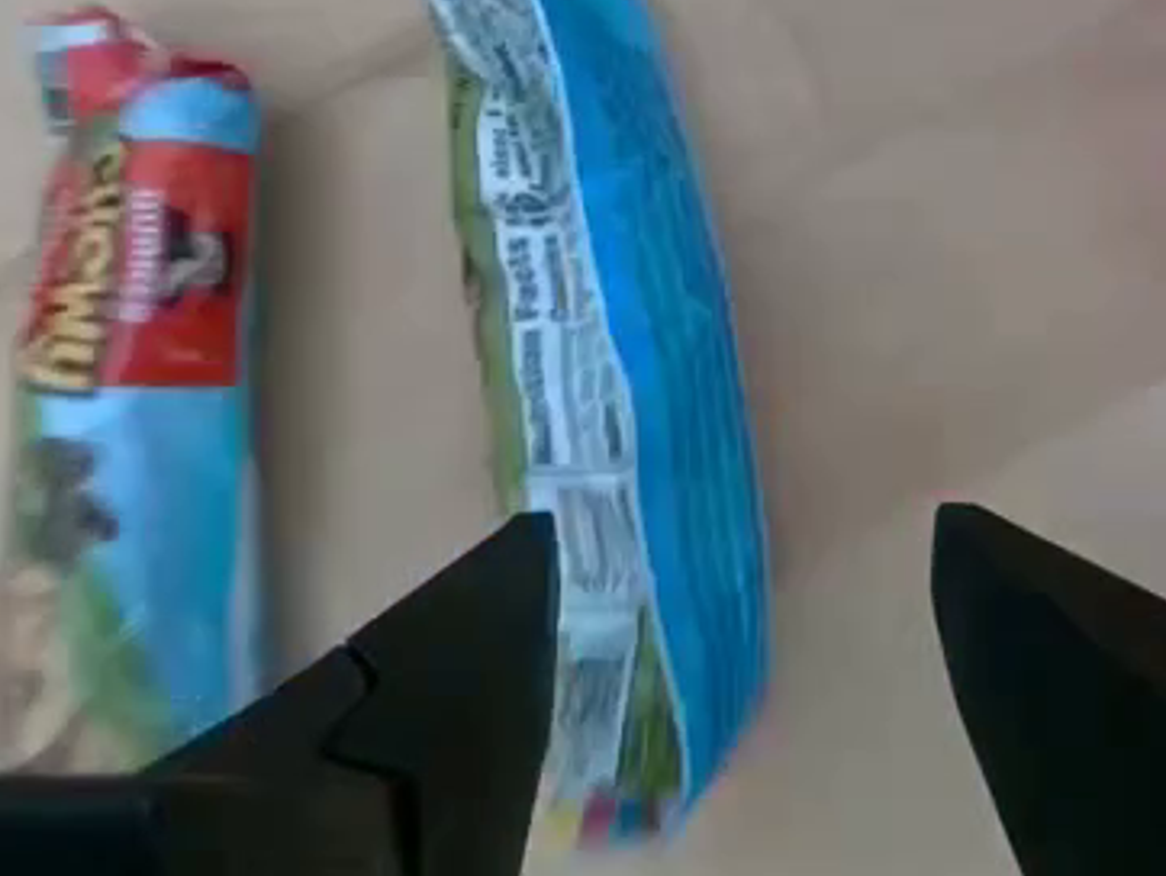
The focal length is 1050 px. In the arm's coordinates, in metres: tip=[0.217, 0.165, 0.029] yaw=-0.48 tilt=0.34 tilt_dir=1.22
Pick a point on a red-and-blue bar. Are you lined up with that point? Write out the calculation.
Red-and-blue bar: pixel (120, 381)
Spot straight below the gripper: (734, 516)
Error right in the image ≈ -0.074 m
Error up in the image ≈ 0.016 m
Image right, in the arm's axes = (cos(yaw), sin(yaw)) = (cos(-0.48), sin(-0.48)) = (0.887, -0.462)
Image up, in the arm's axes = (-sin(yaw), cos(yaw)) = (0.462, 0.887)
Move = error right × image right + error up × image up = -0.074 × (0.887, -0.462) + 0.016 × (0.462, 0.887) = (-0.058, 0.048) m
Target = tip + move = (0.217, 0.165) + (-0.058, 0.048) = (0.159, 0.213) m
Distance to move = √((-0.058)² + 0.048²) = 0.075 m
Lined up (within 0.02 m)? 0.075 ≥ 0.02, so no
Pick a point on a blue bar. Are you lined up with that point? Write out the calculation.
Blue bar: pixel (610, 413)
Spot straight below the gripper: (734, 516)
Error right in the image ≈ -0.015 m
Error up in the image ≈ 0.013 m
Image right, in the arm's axes = (cos(yaw), sin(yaw)) = (cos(-0.48), sin(-0.48)) = (0.887, -0.462)
Image up, in the arm's axes = (-sin(yaw), cos(yaw)) = (0.462, 0.887)
Move = error right × image right + error up × image up = -0.015 × (0.887, -0.462) + 0.013 × (0.462, 0.887) = (-0.007, 0.018) m
Target = tip + move = (0.217, 0.165) + (-0.007, 0.018) = (0.210, 0.183) m
Distance to move = √((-0.007)² + 0.018²) = 0.019 m
Lined up (within 0.02 m)? 0.019 < 0.02, so yes
